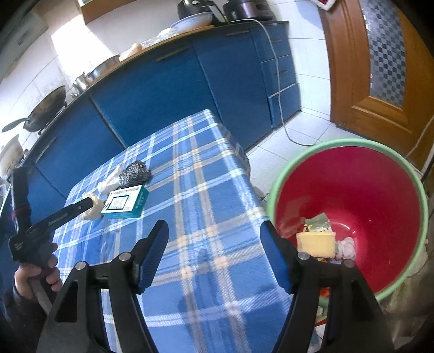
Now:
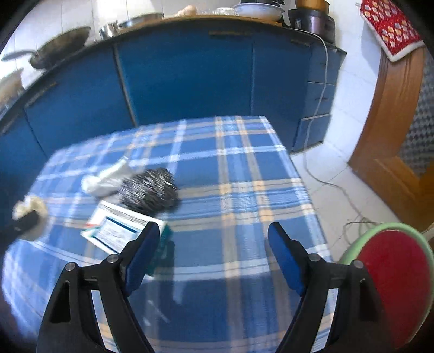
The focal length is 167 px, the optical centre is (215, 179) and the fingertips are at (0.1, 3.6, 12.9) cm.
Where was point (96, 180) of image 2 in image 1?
[104, 182]
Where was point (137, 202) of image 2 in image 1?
[128, 182]
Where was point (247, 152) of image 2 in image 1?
[190, 136]
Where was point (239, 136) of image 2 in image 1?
[187, 128]
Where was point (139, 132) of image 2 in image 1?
[127, 151]
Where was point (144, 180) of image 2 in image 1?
[128, 168]
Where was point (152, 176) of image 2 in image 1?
[132, 165]
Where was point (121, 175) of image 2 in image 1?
[118, 175]
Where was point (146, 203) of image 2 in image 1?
[133, 180]
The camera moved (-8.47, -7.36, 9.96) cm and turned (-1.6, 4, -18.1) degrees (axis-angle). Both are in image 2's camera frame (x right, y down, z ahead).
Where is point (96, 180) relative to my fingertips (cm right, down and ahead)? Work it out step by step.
Same point in image 1: (104, 182)
Lens distortion: too large to triangulate
Estimated depth ~ 16.5 cm
Right of the camera ~ -14.4 cm
Down from the camera ~ 0.1 cm
From the fingertips = (right, down, depth) - fingertips = (-14.4, 0.1, 16.5) - (0.1, 3.6, 12.9) = (-14.5, -3.5, 3.6) cm
Between the fingers? no
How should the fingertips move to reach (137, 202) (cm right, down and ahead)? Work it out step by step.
Same point in image 1: (128, 182)
Lens distortion: too large to triangulate
Estimated depth ~ 14.6 cm
Right of the camera ~ -7.4 cm
Down from the camera ~ 2.2 cm
From the fingertips = (right, down, depth) - fingertips = (-7.4, 2.2, 14.6) - (0.1, 3.6, 12.9) = (-7.5, -1.4, 1.7) cm
Between the fingers? no
